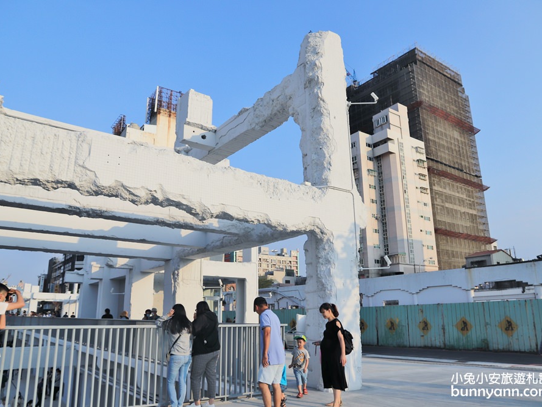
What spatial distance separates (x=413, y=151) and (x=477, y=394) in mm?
51241

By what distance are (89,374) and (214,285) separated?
20.8m

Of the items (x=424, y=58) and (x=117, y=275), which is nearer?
(x=117, y=275)

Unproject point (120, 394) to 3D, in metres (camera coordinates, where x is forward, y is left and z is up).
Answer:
(6.01, 2.24, -2.83)

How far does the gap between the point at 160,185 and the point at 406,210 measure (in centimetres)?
4912

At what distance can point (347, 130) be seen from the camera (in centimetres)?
949

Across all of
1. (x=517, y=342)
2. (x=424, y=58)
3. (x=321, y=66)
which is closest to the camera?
(x=321, y=66)

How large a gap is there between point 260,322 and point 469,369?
8.07 m

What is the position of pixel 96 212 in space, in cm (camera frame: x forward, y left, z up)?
(701, 304, -15)

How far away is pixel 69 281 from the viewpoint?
27.6m

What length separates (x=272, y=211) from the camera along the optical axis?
758 centimetres

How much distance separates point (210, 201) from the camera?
22.3 ft

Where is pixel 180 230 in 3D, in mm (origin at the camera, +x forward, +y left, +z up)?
(12033, 2698, -796)

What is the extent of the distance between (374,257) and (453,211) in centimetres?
1641

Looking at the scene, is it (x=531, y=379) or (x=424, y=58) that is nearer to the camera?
(x=531, y=379)

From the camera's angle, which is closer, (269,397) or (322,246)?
(269,397)

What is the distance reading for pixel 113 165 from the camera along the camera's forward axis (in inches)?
235

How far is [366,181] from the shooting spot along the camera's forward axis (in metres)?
52.4

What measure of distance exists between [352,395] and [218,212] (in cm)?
405

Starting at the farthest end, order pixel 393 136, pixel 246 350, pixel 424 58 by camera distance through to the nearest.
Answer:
1. pixel 424 58
2. pixel 393 136
3. pixel 246 350

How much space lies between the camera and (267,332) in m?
5.71

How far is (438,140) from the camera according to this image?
59932 mm

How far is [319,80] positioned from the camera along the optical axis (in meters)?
9.18
